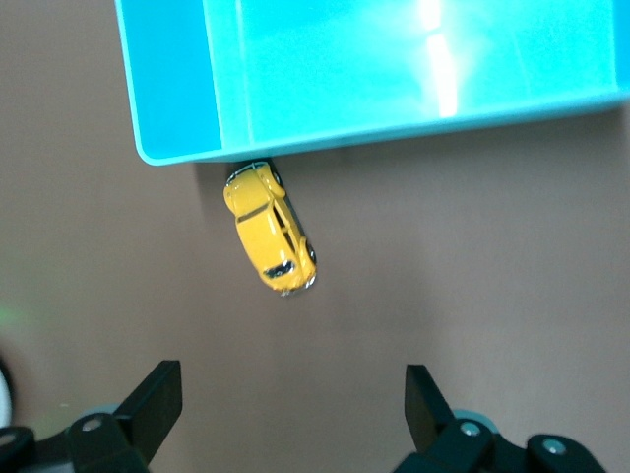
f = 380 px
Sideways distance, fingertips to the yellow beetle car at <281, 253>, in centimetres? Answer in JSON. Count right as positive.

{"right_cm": -1.9}

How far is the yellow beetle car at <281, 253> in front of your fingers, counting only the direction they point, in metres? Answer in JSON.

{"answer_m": 0.142}

